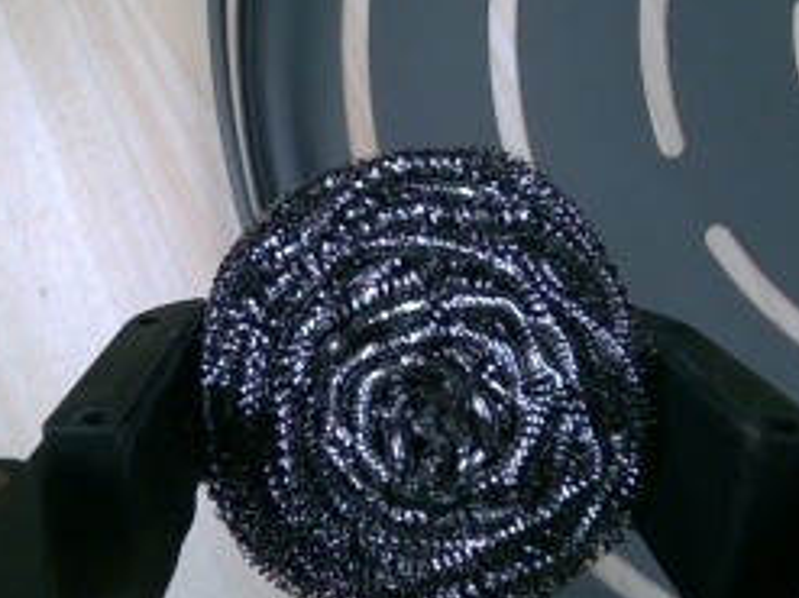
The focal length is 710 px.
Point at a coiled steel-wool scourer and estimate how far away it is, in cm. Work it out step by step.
Position in the image: (425, 363)
Edge pixels: (205, 389), (642, 389)
Span in the image = 642 - 205 = 437 px
True span ≈ 4.5 cm
Distance = focal length × true span / span in the image = 710 × 4.5 / 437 = 7.3 cm
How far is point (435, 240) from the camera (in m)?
0.070
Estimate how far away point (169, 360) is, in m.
0.077
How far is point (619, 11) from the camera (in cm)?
18.9
